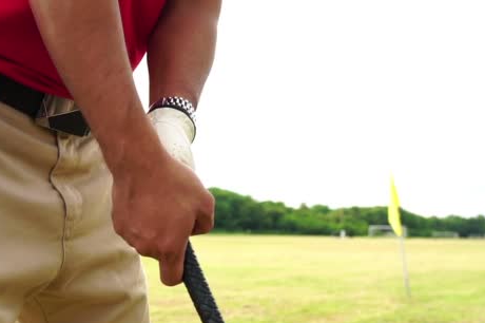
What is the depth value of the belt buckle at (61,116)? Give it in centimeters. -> 124 centimeters
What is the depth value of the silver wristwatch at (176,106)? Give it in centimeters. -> 129 centimeters
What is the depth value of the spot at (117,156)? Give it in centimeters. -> 109 centimeters
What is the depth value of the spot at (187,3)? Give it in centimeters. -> 138 centimeters
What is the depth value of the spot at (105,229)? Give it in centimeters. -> 135 centimeters
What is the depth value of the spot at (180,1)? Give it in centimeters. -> 138 centimeters
